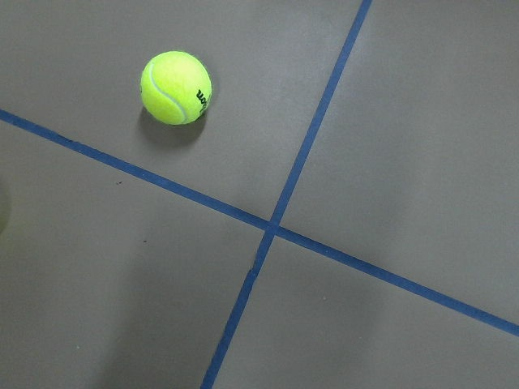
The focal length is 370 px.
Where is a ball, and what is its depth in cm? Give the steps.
Pixel: (175, 81)
Endpoints: (176, 51), (176, 124)
Size in the image = 124 - 51 = 73 px
Physical size ≈ 6.5 cm
Distance = focal length · physical size / size in the image = 370 · 6.5 / 73 = 32.9 cm
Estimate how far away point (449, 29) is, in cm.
42.3
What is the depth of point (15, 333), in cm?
34.2
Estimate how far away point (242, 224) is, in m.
0.370
